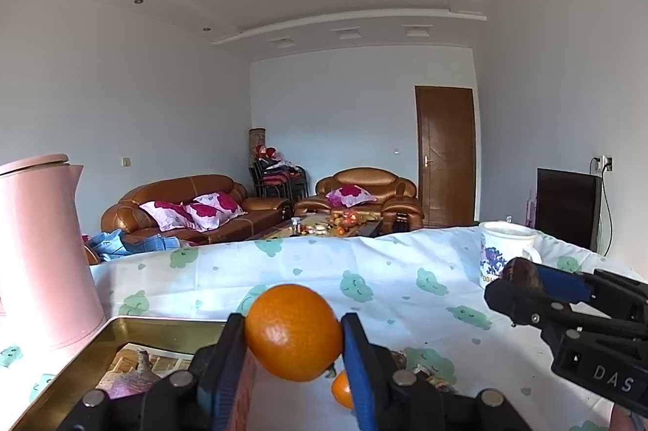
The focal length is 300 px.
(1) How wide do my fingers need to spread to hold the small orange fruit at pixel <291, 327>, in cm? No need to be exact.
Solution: 4 centimeters
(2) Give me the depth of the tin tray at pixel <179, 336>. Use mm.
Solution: 274 millimeters
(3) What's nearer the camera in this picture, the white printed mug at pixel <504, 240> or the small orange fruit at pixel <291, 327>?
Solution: the small orange fruit
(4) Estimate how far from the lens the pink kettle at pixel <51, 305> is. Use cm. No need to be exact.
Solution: 25 centimeters
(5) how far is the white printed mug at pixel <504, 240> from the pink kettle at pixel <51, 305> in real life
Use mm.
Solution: 581 millimeters
